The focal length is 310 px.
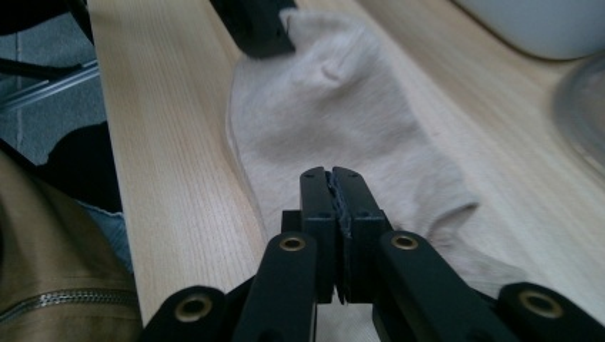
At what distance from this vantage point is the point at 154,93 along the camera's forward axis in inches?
7.64

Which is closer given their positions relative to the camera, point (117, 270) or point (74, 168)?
point (117, 270)

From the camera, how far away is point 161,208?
15.8 centimetres

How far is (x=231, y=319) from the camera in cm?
5.3

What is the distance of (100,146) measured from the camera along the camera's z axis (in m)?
0.291

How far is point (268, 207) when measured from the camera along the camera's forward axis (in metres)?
0.141

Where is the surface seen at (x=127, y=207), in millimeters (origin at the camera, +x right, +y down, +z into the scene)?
(-91, 19, 161)

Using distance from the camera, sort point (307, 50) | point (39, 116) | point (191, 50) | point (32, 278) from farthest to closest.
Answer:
point (39, 116) → point (191, 50) → point (32, 278) → point (307, 50)

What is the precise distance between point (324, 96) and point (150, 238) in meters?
0.108

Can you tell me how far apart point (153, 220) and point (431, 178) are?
0.440 ft

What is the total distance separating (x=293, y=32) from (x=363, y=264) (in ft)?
0.301

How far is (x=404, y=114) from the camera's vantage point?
13.5 centimetres

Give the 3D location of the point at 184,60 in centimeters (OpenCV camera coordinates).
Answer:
(-7.7, -7.3, 20.3)

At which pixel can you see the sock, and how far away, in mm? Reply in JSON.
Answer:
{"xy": [343, 107], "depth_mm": 129}

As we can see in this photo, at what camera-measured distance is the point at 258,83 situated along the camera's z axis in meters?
0.138

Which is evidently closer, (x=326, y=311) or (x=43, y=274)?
(x=326, y=311)

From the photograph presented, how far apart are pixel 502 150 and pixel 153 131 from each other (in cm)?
18.5

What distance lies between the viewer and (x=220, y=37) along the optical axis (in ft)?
0.683
